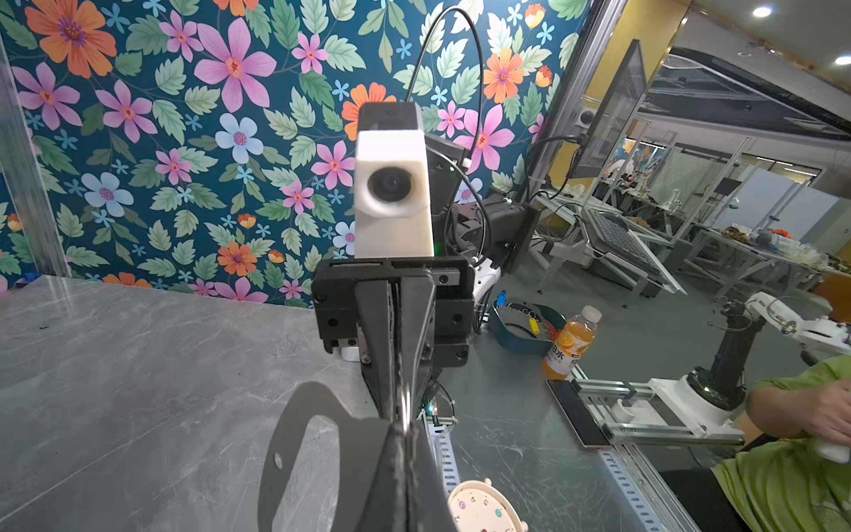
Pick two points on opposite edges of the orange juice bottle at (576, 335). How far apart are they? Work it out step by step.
Physical span ≈ 20.9 cm
Edge pixels: (547, 378), (595, 308)
Apparent span = √((595 − 547)² + (378 − 308)²) = 85 px
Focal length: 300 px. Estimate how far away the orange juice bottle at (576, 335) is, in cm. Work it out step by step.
Distance = focal length × physical span ÷ apparent span = 300 × 20.9 ÷ 85 = 73.8 cm
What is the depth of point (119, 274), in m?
0.70
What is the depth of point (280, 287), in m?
0.78
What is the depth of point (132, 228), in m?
0.66
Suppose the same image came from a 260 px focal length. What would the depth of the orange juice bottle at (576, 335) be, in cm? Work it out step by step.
Distance = focal length × physical span ÷ apparent span = 260 × 20.9 ÷ 85 = 63.9 cm
